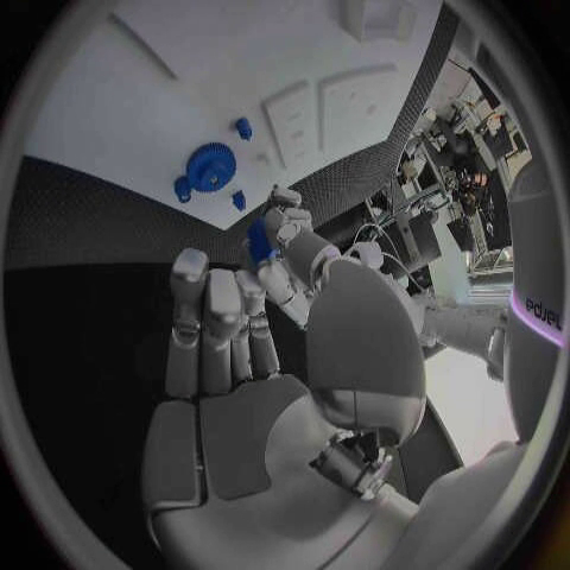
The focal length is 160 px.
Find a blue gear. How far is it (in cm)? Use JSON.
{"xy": [211, 170], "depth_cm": 15.3}
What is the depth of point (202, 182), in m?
0.158
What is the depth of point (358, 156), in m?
0.275
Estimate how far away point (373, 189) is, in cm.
49.6
